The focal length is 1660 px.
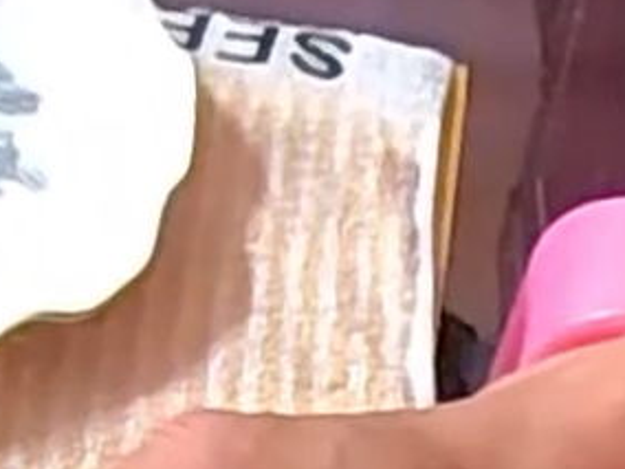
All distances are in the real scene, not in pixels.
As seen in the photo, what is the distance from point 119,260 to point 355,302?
64 mm

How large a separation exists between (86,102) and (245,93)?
0.047 metres

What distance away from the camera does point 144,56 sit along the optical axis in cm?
44.3

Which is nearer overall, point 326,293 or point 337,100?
point 326,293

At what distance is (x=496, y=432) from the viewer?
0.307m

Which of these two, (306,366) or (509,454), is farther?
(306,366)

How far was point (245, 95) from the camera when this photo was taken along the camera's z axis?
0.462 meters

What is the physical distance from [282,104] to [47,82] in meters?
0.065

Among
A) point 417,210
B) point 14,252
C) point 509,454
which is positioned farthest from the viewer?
point 417,210

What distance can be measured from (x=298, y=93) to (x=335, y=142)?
2.2 cm

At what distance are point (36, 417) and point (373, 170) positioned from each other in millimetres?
120

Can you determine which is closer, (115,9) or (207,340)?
(207,340)

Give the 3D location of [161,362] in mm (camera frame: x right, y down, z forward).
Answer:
(-36, 30, 395)

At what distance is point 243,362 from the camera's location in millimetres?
400

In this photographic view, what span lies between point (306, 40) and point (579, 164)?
0.519 meters

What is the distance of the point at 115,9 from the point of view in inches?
18.04

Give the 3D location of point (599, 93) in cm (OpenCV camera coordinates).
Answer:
(15.8, -7.8, 94.1)

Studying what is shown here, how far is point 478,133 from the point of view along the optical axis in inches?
53.03

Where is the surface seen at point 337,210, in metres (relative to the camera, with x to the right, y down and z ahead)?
(0.007, -0.006, 0.439)

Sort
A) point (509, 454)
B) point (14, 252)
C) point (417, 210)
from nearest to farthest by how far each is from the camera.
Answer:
point (509, 454) < point (14, 252) < point (417, 210)

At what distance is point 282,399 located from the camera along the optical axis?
395mm

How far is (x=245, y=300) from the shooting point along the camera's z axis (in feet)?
1.349

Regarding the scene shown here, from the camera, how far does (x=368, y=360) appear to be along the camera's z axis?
40.6cm
